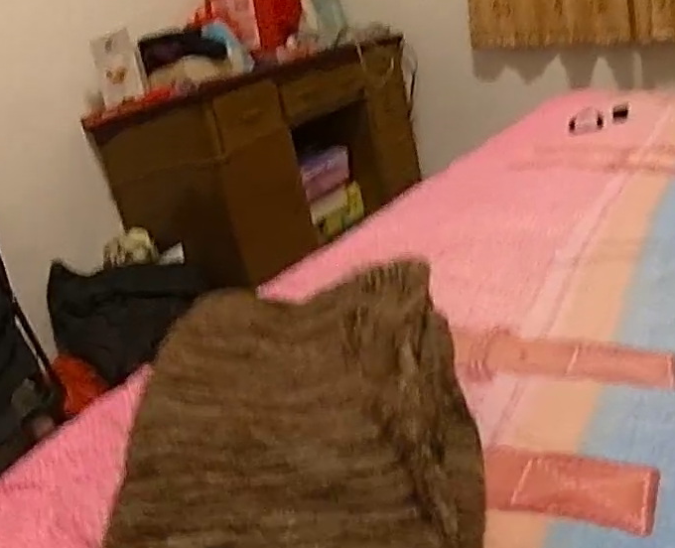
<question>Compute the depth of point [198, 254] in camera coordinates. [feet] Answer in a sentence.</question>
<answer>The range from the camera to point [198, 254] is 6.3ft.</answer>
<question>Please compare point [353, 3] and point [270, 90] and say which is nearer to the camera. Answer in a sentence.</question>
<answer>From the camera's viewpoint, the closer of point [353, 3] and point [270, 90] is point [270, 90].</answer>
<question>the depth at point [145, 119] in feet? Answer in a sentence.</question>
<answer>Relative to the camera, point [145, 119] sits at a depth of 5.9ft.</answer>
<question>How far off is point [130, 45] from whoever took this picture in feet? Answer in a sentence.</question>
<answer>The estimated depth of point [130, 45] from the camera is 5.8ft.</answer>
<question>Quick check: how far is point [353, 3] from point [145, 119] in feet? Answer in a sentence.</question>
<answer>Going straight from point [353, 3] to point [145, 119] covers 3.9ft.</answer>
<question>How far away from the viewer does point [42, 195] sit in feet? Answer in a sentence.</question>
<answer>The camera is separated from point [42, 195] by 5.9ft.</answer>
